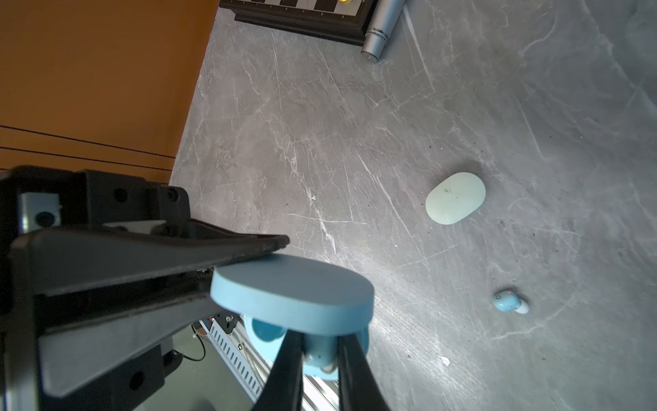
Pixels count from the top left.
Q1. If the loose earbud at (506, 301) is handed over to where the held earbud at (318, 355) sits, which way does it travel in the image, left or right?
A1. Left.

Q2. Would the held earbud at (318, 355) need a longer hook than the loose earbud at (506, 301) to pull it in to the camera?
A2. No.

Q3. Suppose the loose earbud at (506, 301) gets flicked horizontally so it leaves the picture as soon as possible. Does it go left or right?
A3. Right.

